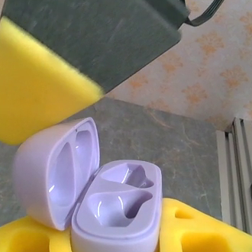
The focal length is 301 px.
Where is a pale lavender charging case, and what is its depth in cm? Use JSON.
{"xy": [116, 231], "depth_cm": 6.2}
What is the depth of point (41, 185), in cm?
6.3
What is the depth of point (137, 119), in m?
0.64
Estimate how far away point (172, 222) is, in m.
0.07
